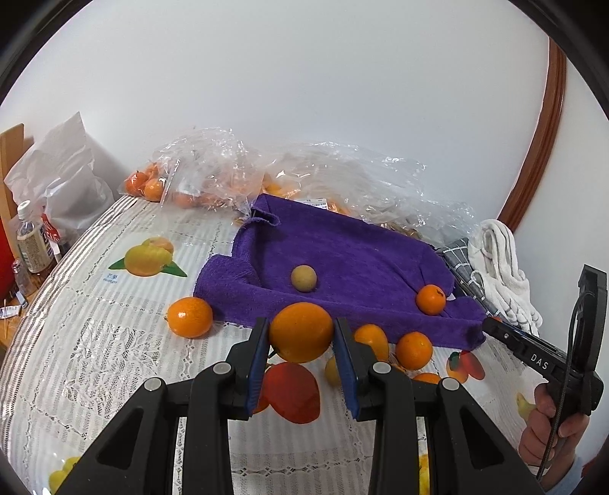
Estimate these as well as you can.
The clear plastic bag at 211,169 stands 10.0 centimetres high.
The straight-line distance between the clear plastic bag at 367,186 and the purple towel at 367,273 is 19.0 centimetres.
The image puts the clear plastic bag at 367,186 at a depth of 41.1 centimetres.
